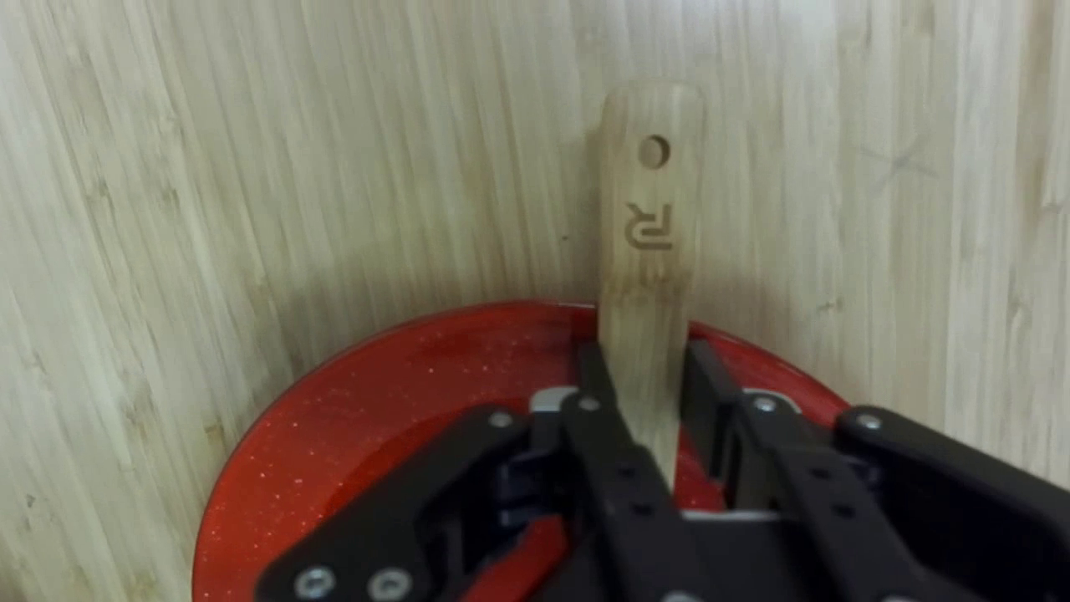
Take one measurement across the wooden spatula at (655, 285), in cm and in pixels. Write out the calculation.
Actual size ≈ 2.3 cm
Edge pixels: (599, 282), (692, 287)
Size in pixels = √((692 − 599)² + (287 − 282)²) = 93 px
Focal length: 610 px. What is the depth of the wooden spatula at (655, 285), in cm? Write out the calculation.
Depth = focal length × actual size ÷ size in pixels = 610 × 2.3 ÷ 93 = 15.1 cm
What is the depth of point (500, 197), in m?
0.191
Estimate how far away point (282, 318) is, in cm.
21.1
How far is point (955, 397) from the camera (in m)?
0.190
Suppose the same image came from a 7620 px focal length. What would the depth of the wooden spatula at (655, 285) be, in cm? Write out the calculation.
Depth = focal length × actual size ÷ size in pixels = 7620 × 2.3 ÷ 93 = 188.5 cm
